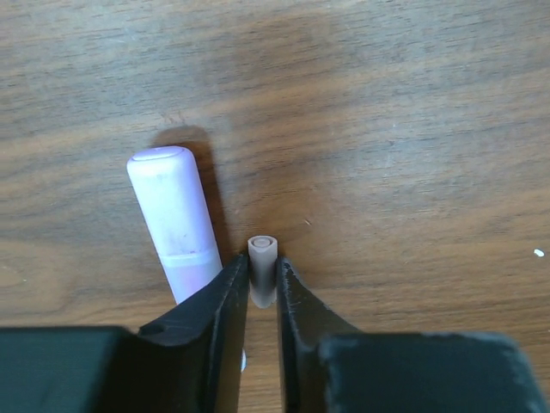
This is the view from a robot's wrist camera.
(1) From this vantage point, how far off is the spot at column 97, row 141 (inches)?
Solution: 5.0
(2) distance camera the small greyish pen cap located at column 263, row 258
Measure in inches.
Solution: 5.5
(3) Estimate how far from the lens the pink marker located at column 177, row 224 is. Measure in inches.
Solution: 4.8
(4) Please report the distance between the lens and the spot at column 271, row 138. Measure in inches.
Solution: 4.9
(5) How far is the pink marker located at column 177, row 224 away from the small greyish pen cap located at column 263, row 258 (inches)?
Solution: 1.5
